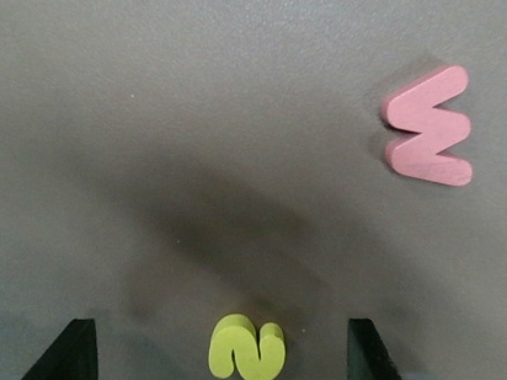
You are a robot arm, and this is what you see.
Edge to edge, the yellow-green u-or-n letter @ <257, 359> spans 0.024 metres.
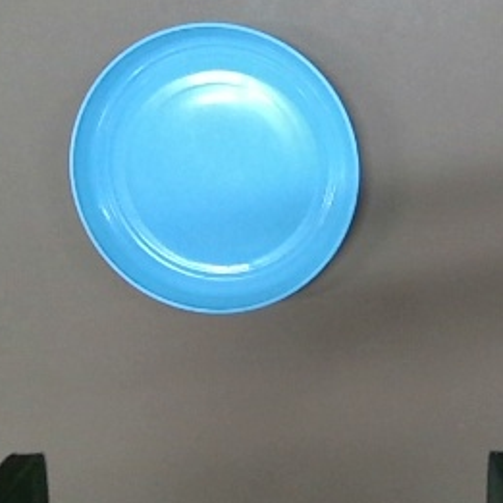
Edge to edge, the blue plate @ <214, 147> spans 0.200 metres.
